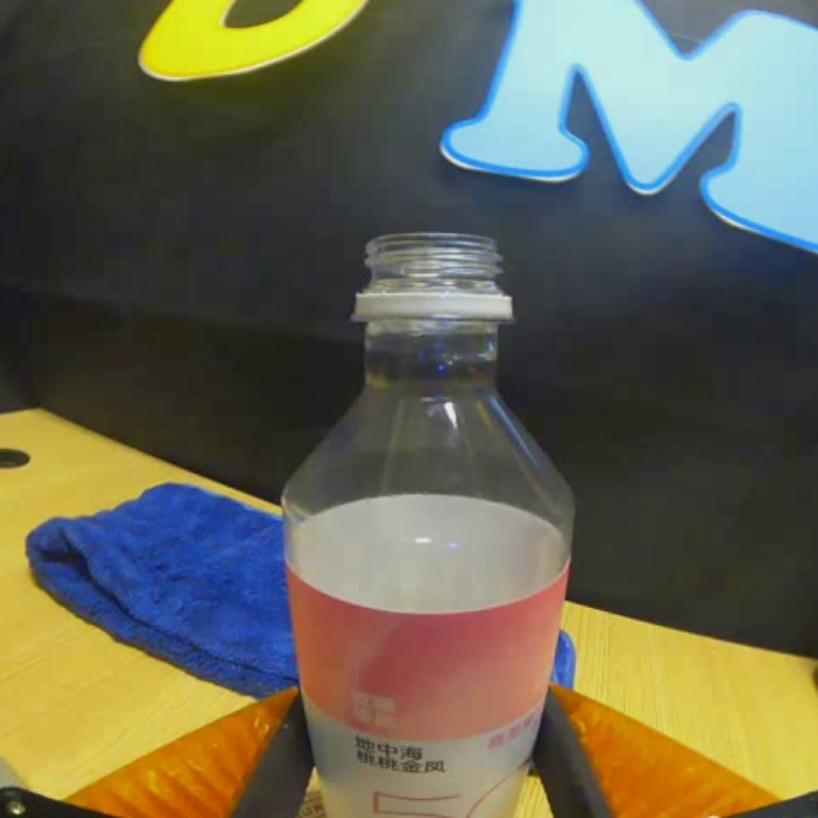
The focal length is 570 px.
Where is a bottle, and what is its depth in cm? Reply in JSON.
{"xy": [426, 499], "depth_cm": 9.4}
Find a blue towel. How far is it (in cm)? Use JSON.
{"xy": [168, 569], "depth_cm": 32.2}
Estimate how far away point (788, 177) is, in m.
0.320
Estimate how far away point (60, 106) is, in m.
0.468
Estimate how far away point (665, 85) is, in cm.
33.2
